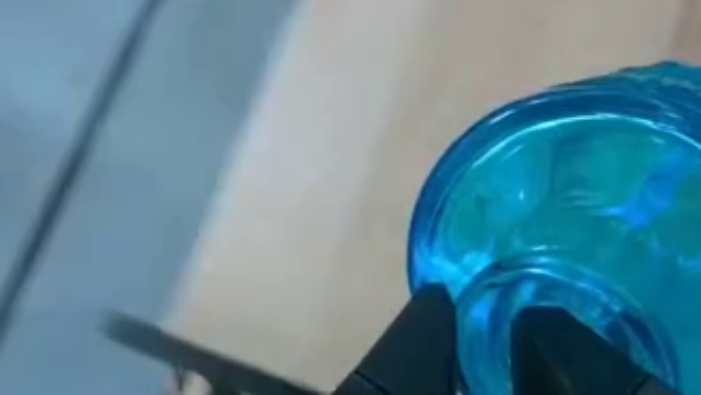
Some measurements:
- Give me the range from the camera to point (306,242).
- Looks like 1.1 feet.
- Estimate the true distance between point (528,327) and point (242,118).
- Estimated: 5.4 feet.
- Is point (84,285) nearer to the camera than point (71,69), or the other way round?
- It looks like point (84,285) is nearer.
